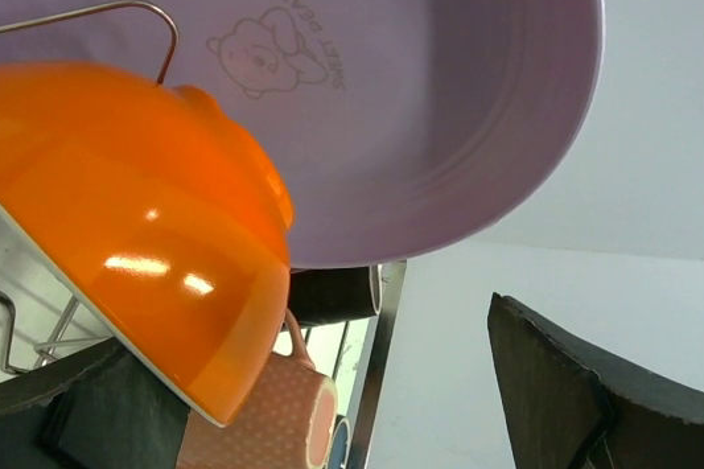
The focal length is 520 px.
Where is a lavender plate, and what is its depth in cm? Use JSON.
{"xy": [403, 101], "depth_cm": 18.0}
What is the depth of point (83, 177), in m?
0.10
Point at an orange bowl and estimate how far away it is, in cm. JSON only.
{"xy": [141, 221], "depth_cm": 10.1}
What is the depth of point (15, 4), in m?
0.13
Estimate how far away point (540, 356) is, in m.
0.11
